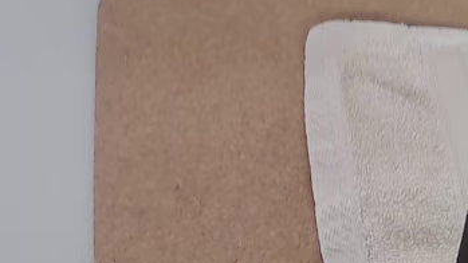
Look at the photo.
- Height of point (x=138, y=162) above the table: 0.0 cm
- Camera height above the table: 29.1 cm
